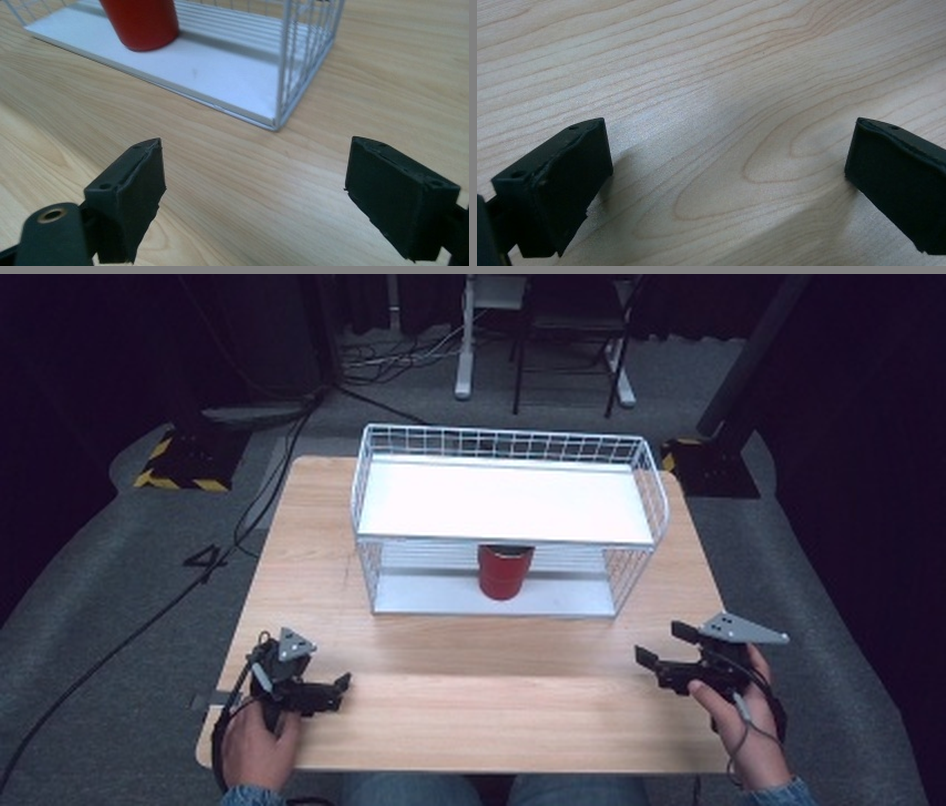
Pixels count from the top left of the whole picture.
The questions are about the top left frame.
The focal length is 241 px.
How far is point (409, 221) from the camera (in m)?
0.066
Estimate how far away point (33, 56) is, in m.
0.312
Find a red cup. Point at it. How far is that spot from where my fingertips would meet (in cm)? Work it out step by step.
Where the fingertips would meet: at (253, 151), depth ≈ 11.2 cm
Red cup: at (142, 22), depth ≈ 25.1 cm
Forward = object depth - fingertip depth = 25.1 - 11.2 = 13.9 cm
Right of the fingertips ≈ -10.5 cm
Down from the fingertips ≈ -12.5 cm
Distance = √(forward² + right² + down²) = √(13.9² + (-10.5)² + (-12.5)²) = 21.4 cm
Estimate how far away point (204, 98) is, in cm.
22.7
